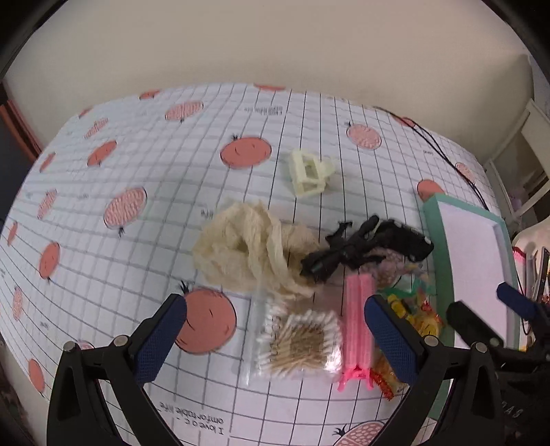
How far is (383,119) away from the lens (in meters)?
0.32

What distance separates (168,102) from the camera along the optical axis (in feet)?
1.06

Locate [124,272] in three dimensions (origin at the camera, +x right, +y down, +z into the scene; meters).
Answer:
(-0.164, 0.039, 0.187)

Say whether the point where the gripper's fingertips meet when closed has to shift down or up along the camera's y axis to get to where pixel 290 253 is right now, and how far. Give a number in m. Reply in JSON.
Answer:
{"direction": "up", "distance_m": 0.021}

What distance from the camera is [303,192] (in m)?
0.24

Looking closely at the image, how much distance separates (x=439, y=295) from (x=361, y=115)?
32.3 cm

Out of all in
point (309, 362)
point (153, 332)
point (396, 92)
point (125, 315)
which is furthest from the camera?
point (396, 92)

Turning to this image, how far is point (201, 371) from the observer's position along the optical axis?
6.08 inches

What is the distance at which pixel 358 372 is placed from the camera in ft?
0.45

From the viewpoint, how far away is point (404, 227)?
0.19 metres

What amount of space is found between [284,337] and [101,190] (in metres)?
0.31

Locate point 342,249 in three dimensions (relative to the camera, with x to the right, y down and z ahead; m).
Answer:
(0.059, 0.012, 0.176)

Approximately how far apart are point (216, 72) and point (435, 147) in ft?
1.67

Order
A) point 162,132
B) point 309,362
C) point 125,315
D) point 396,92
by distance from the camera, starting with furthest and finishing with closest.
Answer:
point 396,92, point 162,132, point 125,315, point 309,362

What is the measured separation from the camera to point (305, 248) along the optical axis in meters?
0.18

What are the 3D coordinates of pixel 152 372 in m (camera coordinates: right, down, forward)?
(-0.048, 0.054, 0.061)

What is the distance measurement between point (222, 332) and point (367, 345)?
0.13m

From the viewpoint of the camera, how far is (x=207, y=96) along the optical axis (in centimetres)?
32.6

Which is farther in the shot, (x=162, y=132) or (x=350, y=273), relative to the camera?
(x=162, y=132)

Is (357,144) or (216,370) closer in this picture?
(216,370)

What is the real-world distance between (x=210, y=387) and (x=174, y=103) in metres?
0.45

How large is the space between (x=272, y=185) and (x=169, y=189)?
127 millimetres

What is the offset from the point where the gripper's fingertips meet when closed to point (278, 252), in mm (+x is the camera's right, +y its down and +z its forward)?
(3, -22, 33)

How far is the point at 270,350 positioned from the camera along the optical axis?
155mm

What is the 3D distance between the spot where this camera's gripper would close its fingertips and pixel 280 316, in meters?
0.05

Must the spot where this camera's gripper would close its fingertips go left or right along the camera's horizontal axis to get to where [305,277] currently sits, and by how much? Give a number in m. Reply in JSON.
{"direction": "right", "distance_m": 0.027}
